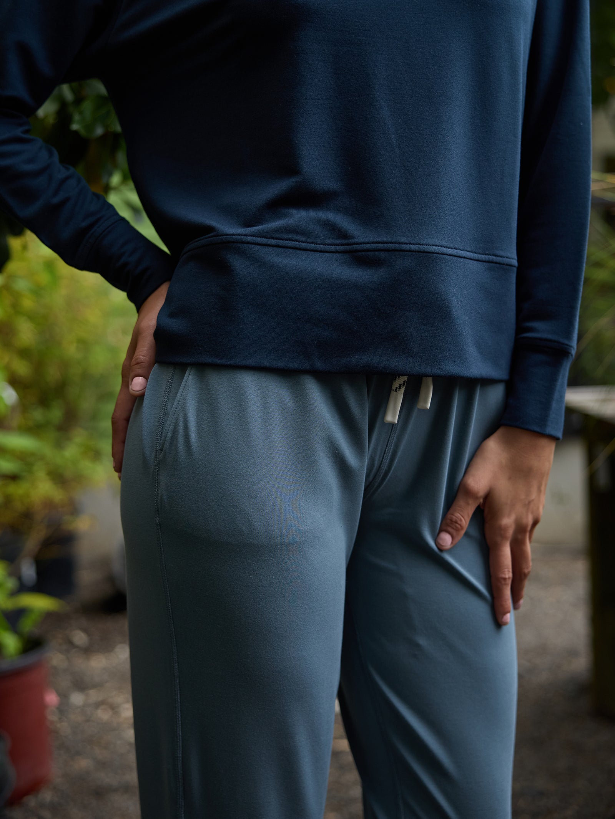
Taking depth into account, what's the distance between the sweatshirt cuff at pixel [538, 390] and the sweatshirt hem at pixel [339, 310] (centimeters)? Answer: 21.7 centimeters
